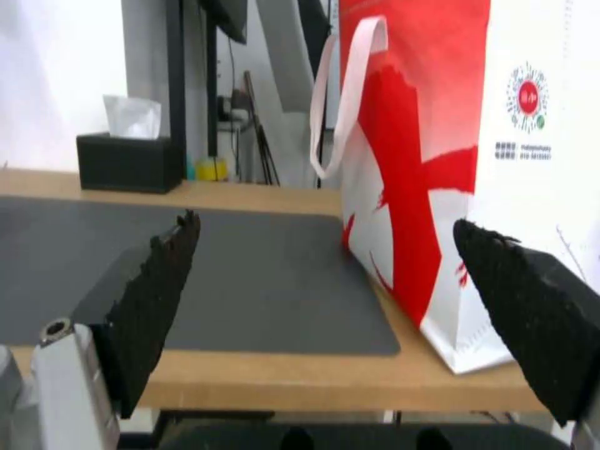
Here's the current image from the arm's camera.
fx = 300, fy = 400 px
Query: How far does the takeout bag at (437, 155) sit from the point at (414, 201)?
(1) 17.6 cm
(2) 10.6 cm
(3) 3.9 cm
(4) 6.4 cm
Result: (3)
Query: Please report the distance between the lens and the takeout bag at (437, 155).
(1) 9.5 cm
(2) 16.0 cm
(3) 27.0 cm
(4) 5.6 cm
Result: (3)
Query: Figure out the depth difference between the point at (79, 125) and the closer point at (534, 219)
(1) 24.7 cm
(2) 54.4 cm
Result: (2)
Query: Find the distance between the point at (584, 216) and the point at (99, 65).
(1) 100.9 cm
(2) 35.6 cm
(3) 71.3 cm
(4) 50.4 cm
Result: (1)
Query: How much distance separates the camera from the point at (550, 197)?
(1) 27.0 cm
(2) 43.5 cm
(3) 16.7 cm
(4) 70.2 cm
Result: (1)
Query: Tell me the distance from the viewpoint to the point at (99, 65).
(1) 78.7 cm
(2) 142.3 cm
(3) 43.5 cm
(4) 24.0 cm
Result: (1)
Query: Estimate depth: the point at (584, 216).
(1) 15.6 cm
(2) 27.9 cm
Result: (2)
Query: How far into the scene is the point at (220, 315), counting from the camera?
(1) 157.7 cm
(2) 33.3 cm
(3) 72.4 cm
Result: (2)
